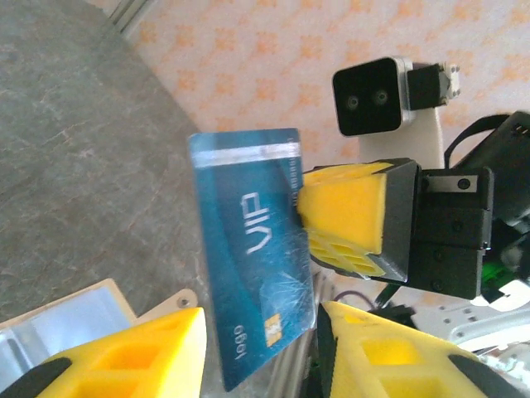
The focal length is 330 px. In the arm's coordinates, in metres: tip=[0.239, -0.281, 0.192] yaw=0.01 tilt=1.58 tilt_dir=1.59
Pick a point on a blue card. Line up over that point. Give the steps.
Blue card: pixel (248, 249)
Going straight down, the gripper lands: below the image
Offset right in the image ≈ -0.010 m
Offset up in the image ≈ 0.025 m
Image right, in the arm's axes = (cos(yaw), sin(yaw)) = (cos(0.01), sin(0.01)) = (1.000, 0.010)
Image up, in the arm's axes = (-sin(yaw), cos(yaw)) = (-0.010, 1.000)
Move = offset right · image right + offset up · image up = -0.010 · (1.000, 0.010) + 0.025 · (-0.010, 1.000) = (-0.010, 0.025) m
Goal = tip + move = (0.239, -0.281) + (-0.010, 0.025) = (0.229, -0.256) m
Distance to move = √((-0.010)² + 0.025²) = 0.027 m
Lined up already (within 0.02 m)? 0.027 ≥ 0.02, so no
